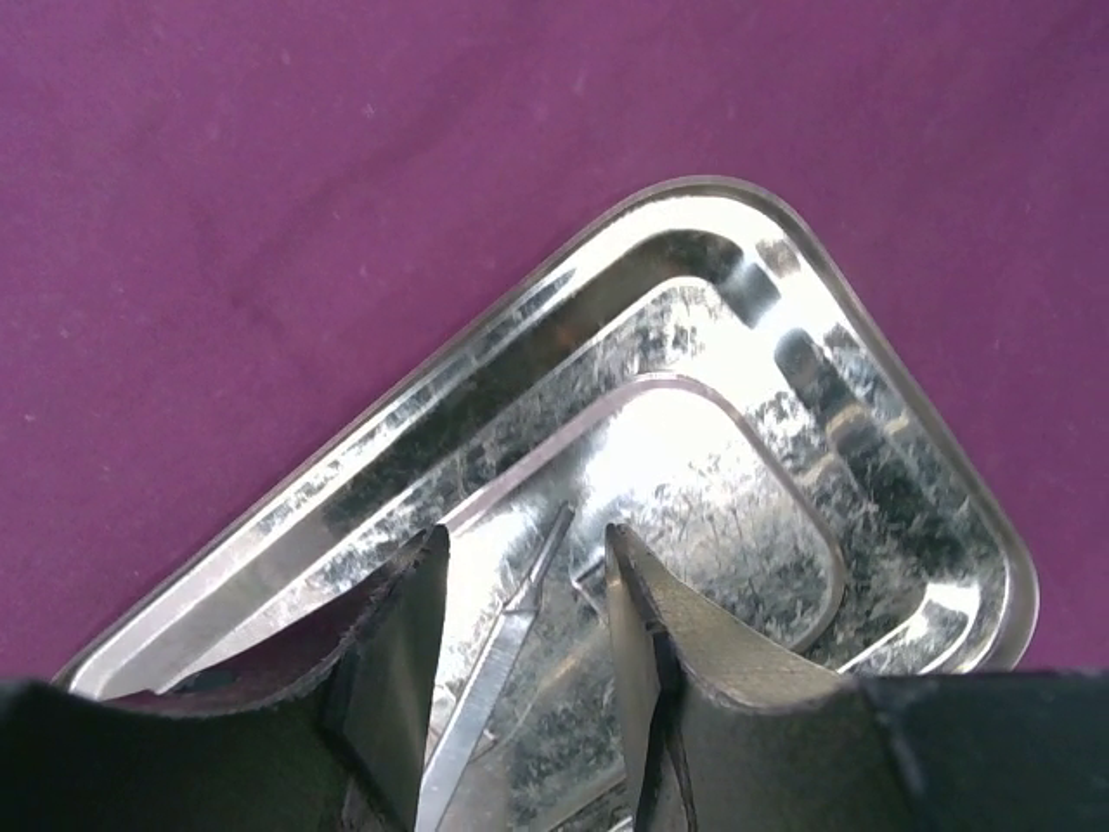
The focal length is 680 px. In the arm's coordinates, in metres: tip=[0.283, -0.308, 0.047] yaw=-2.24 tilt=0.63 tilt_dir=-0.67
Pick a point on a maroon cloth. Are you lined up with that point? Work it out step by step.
Maroon cloth: at (264, 200)
Where the gripper would land if lowered straight down: (532, 492)
Offset right in the image ≈ -0.063 m
Offset up in the image ≈ 0.072 m
Image right, in the arm's axes = (cos(yaw), sin(yaw)) = (cos(-2.24), sin(-2.24)) = (-0.620, -0.784)
Image up, in the arm's axes = (-sin(yaw), cos(yaw)) = (0.784, -0.620)
Move = offset right × image right + offset up × image up = -0.063 × (-0.620, -0.784) + 0.072 × (0.784, -0.620) = (0.096, 0.005) m
New position = tip + move = (0.283, -0.308) + (0.096, 0.005) = (0.379, -0.303) m
Distance to move = √(0.096² + 0.005²) = 0.096 m
Lined up (within 0.02 m)? 0.096 ≥ 0.02, so no
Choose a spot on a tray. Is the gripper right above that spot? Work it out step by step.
Tray: at (687, 380)
Where the gripper would land if lowered straight down: (532, 492)
Offset right in the image ≈ 0.040 m
Offset up in the image ≈ 0.029 m
Image right, in the arm's axes = (cos(yaw), sin(yaw)) = (cos(-2.24), sin(-2.24)) = (-0.620, -0.784)
Image up, in the arm's axes = (-sin(yaw), cos(yaw)) = (0.784, -0.620)
Move = offset right × image right + offset up × image up = 0.040 × (-0.620, -0.784) + 0.029 × (0.784, -0.620) = (-0.002, -0.049) m
New position = tip + move = (0.283, -0.308) + (-0.002, -0.049) = (0.281, -0.357) m
Distance to move = √((-0.002)² + (-0.049)²) = 0.049 m
Lined up (within 0.02 m)? 0.049 ≥ 0.02, so no
